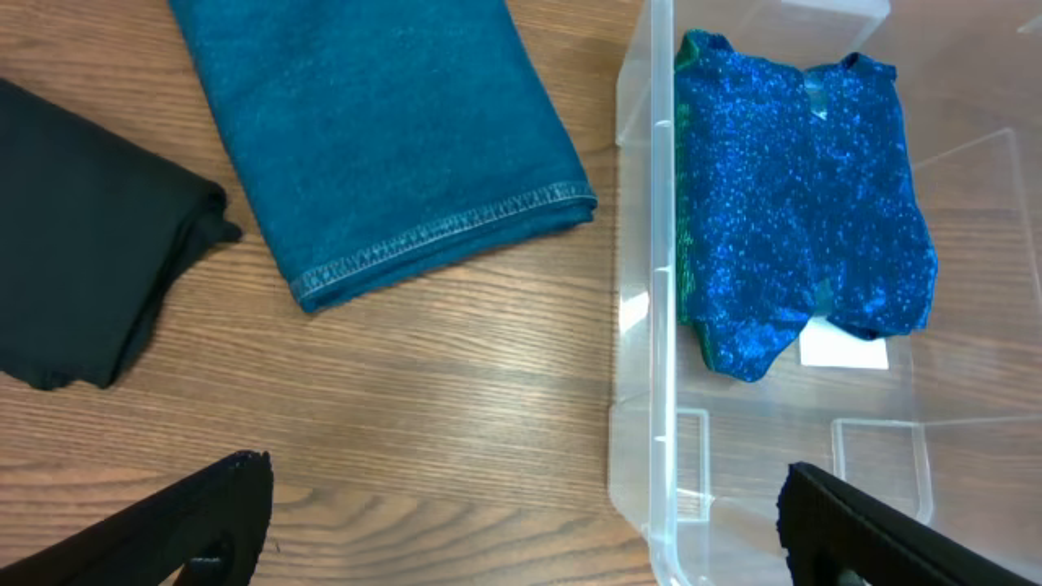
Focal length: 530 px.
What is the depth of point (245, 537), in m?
0.09
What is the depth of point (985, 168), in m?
0.41
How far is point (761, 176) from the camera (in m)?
0.40
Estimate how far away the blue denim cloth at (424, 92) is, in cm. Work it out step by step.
Actual span ~ 20.9 cm
Edges: (237, 166), (527, 53)
Apparent span = sqrt((527 - 237)**2 + (166 - 53)**2) = 311 px
Depth = focal length * actual span / apparent span = 530 * 20.9 / 311 = 35.6 cm
